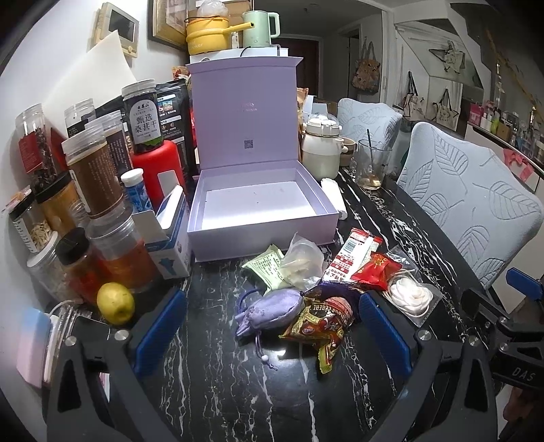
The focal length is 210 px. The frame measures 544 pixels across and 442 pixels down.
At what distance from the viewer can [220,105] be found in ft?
1.206

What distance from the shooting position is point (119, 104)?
0.269 metres

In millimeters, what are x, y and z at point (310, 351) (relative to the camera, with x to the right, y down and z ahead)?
(43, 132, 197)

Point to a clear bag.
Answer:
(302,260)

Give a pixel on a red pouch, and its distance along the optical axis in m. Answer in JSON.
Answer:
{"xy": [376, 270], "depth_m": 0.239}

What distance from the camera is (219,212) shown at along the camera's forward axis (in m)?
0.396

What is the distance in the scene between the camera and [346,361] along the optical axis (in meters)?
0.183

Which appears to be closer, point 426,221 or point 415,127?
point 426,221

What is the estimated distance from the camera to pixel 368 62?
4.955 ft

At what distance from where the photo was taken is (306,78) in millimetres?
3048

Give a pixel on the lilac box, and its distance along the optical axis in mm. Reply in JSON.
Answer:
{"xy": [261, 207], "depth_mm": 404}

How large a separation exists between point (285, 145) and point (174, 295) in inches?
16.34

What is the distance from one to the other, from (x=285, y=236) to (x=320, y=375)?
0.194m

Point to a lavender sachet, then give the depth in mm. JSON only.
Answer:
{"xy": [272, 310], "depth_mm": 185}

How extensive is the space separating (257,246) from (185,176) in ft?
0.862

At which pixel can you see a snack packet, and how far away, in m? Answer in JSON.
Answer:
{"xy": [323, 322], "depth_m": 0.175}

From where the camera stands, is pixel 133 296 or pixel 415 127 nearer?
pixel 133 296

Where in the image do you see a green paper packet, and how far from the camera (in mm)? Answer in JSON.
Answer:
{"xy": [267, 269], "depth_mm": 276}

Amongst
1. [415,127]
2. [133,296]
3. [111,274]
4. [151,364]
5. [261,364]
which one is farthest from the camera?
[415,127]

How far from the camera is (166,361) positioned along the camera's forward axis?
0.181 m

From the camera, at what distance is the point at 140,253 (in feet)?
0.758

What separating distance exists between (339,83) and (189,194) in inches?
134.33

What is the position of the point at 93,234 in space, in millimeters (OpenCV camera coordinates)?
(-217, 5, 187)
